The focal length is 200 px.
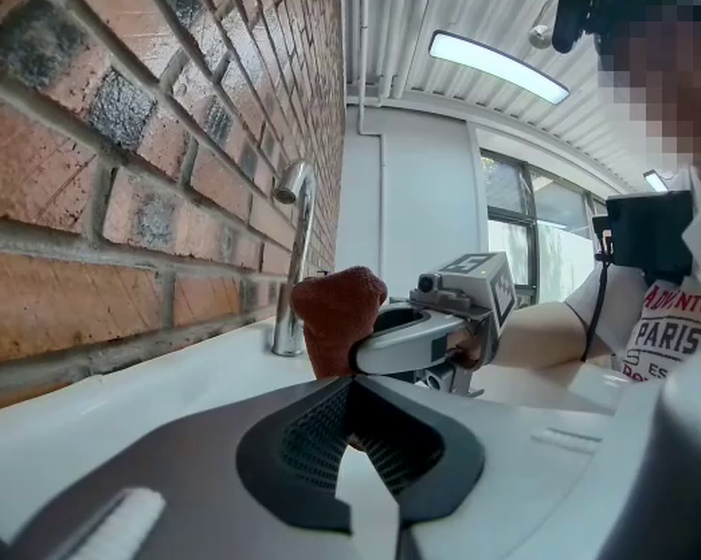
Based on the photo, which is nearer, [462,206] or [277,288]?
[277,288]

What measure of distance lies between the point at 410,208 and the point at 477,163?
792 millimetres

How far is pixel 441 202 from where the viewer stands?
1.38 metres

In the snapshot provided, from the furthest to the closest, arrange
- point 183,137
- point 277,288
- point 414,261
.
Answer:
point 414,261 > point 277,288 > point 183,137

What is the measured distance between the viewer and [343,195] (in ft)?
4.62

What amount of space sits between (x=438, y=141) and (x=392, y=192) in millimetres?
678

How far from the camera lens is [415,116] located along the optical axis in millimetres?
1454

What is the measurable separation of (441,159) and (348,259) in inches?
43.56

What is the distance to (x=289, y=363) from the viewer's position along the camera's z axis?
0.25 meters

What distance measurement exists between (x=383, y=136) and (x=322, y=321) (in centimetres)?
176.6

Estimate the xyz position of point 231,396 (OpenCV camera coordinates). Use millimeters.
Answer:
(-100, 98, 142)

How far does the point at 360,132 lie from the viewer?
143.0 centimetres

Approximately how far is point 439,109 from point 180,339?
2.26 meters

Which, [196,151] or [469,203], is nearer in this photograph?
[196,151]

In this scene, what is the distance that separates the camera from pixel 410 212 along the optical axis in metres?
1.37

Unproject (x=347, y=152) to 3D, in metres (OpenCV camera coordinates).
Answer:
(-0.024, -1.001, 1.437)

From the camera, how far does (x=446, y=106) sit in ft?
4.64

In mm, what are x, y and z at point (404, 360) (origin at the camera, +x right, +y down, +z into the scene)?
(39, 58, 138)

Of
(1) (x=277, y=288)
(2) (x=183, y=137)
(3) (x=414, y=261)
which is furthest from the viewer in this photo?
(3) (x=414, y=261)

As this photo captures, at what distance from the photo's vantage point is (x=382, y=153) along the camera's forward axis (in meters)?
1.42

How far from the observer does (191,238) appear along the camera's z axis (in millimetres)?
163

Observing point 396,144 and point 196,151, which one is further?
point 396,144

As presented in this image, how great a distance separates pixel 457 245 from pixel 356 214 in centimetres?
76.1
